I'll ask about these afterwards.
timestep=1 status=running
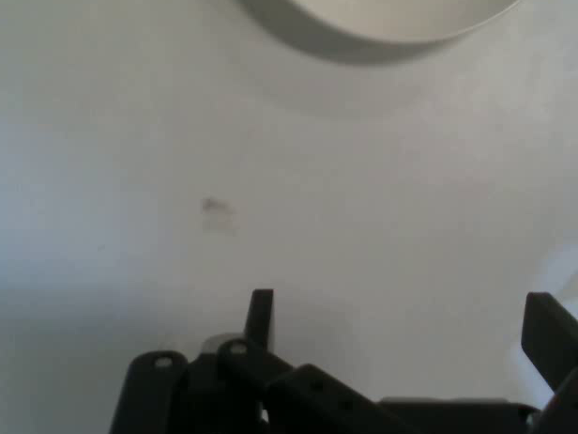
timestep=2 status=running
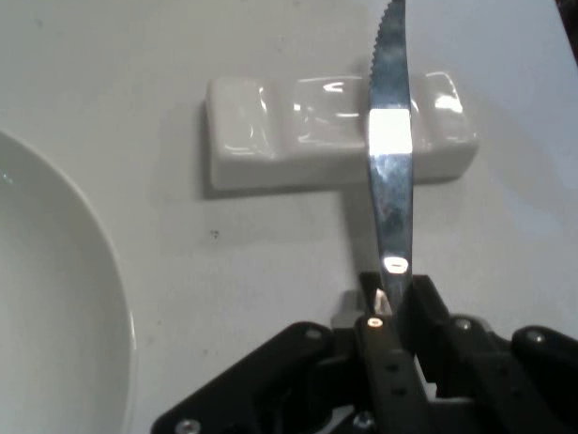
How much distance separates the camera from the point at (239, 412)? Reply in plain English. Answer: Close to 106 mm.
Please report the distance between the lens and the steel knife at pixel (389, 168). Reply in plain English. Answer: I'd estimate 190 mm.
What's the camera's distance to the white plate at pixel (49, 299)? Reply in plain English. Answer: 179 mm or so.
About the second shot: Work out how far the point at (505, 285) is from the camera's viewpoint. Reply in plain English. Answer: Estimated at 208 mm.
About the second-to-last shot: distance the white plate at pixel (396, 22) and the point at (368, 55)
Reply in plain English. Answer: That's roughly 22 mm.
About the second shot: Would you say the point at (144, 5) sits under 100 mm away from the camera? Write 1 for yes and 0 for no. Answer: 0
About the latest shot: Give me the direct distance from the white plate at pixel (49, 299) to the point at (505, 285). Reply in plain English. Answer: The distance is about 156 mm.
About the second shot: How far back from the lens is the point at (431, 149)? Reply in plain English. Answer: I'd estimate 206 mm.
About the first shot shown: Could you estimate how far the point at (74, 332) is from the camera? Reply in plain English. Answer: It's about 310 mm away.
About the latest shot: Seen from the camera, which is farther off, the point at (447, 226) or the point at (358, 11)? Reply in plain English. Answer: My answer is the point at (358, 11).
